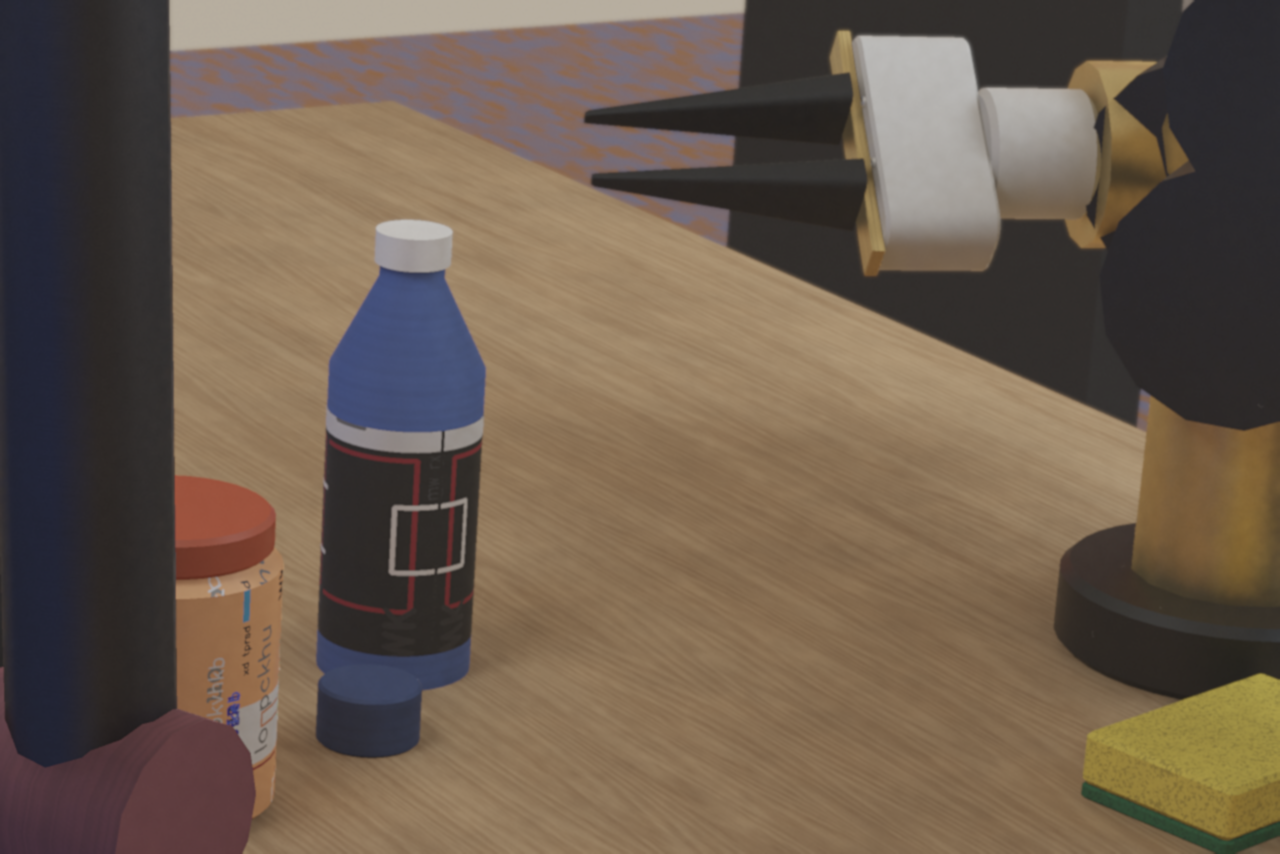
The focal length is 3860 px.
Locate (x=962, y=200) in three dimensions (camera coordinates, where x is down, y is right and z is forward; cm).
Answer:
(-9.9, 14.1, 169.0)

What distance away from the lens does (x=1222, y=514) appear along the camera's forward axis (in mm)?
1588

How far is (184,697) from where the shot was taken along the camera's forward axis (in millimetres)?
1361

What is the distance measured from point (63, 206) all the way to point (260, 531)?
389 millimetres

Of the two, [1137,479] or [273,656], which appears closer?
[273,656]

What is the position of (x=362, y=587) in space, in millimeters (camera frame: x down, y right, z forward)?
(64, -110, 1528)

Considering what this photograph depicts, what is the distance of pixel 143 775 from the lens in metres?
1.036

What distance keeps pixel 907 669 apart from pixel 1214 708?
0.486ft

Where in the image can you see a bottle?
[402,470]

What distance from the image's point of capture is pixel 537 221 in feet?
7.428

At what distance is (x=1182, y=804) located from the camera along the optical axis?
1.444m

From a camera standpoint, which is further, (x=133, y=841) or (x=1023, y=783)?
(x=1023, y=783)

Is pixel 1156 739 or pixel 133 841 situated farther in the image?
pixel 1156 739

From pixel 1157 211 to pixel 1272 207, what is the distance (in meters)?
0.047

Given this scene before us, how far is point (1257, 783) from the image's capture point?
1.437 metres

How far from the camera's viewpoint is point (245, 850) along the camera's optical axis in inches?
54.43

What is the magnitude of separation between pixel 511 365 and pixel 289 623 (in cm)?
40.1

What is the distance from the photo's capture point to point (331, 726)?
57.93 inches
